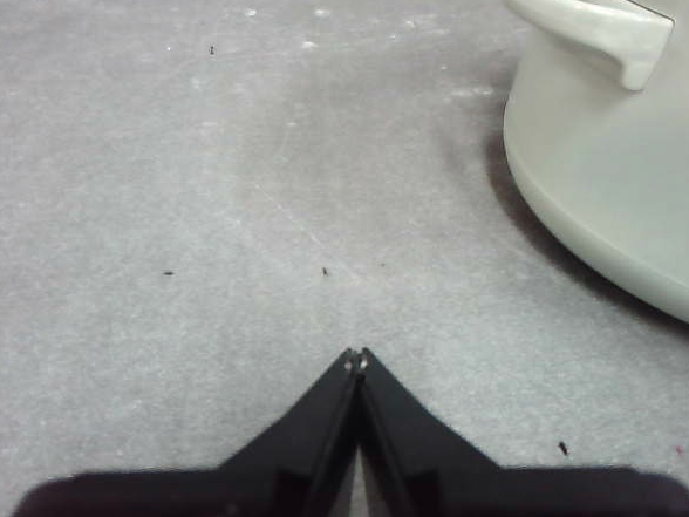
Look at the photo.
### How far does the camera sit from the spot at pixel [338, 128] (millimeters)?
344 millimeters

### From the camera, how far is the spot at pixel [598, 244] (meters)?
0.220 meters

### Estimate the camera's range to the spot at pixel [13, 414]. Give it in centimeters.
19.7 centimeters

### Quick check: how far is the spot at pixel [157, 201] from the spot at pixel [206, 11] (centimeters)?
27.0 centimeters

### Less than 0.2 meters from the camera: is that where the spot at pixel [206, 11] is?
no

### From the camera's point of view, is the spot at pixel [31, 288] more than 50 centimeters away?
no

